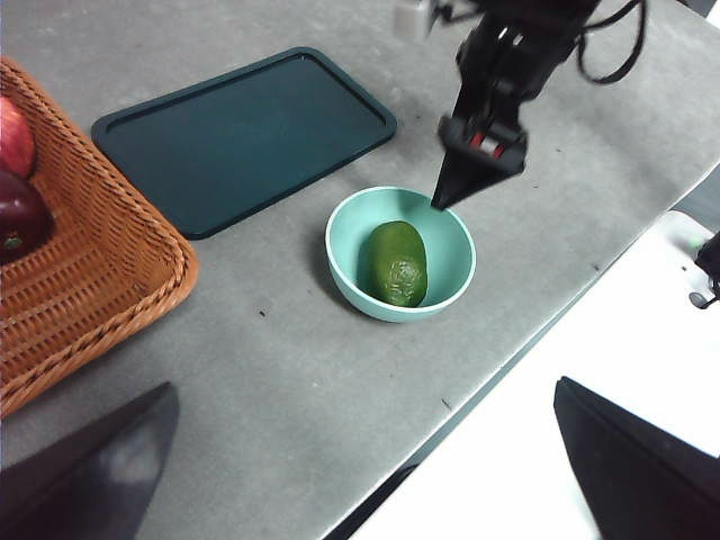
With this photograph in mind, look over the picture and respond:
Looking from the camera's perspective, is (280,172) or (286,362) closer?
(286,362)

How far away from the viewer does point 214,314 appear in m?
0.393

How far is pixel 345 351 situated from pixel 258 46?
39.1cm

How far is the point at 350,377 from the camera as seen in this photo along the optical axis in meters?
0.386

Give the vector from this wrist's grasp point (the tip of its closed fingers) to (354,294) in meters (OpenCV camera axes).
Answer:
(-0.011, -0.012, 0.254)

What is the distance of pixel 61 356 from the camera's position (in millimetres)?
296

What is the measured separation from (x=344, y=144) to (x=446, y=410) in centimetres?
28.5

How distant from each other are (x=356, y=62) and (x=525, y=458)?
1.535ft

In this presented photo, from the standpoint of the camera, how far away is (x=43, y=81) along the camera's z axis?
49.7 cm

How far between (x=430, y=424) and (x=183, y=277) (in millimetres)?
203

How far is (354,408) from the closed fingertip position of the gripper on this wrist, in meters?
0.260

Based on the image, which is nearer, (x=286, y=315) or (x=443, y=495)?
(x=443, y=495)

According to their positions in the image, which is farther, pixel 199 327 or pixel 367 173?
pixel 367 173

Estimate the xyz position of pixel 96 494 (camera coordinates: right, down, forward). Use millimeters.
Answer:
(-48, 40, 91)

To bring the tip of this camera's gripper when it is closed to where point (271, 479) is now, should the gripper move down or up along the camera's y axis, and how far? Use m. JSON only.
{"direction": "down", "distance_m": 0.108}

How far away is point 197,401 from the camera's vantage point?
0.354 metres

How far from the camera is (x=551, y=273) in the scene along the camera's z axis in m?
0.480

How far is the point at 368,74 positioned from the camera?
600mm

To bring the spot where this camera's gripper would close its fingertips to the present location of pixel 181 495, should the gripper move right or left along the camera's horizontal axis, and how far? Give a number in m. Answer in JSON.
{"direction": "left", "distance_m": 0.118}

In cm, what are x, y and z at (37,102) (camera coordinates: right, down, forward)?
(-25.6, -13.0, 39.6)

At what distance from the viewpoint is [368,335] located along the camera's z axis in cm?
40.8

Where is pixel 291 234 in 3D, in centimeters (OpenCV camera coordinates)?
(-6.8, -3.2, 45.0)

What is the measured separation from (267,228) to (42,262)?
0.170 meters

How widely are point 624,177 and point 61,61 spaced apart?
613 mm

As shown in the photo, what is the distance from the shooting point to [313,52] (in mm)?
595

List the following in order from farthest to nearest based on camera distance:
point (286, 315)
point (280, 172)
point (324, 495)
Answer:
point (280, 172) → point (286, 315) → point (324, 495)

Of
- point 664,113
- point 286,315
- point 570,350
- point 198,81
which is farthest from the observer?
point 664,113
